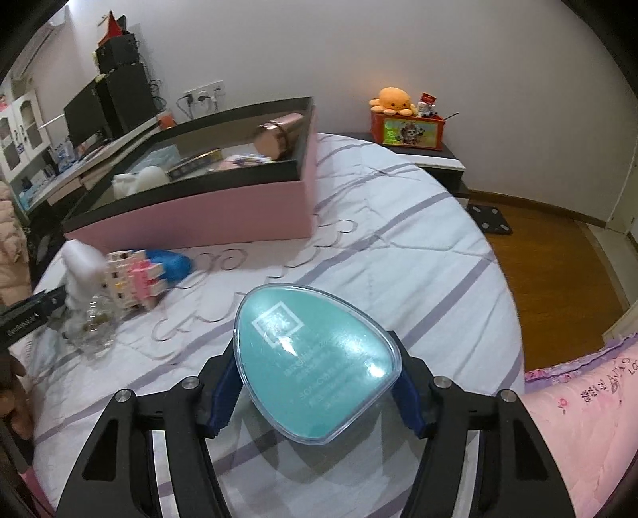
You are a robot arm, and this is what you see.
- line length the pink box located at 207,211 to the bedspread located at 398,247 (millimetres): 134
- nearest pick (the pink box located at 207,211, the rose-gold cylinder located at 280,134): pink box
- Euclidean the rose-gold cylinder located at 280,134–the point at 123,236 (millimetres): 189
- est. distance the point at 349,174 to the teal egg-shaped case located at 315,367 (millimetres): 193
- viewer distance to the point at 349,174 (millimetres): 221
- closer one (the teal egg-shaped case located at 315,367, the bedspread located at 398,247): teal egg-shaped case
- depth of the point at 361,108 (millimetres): 1029
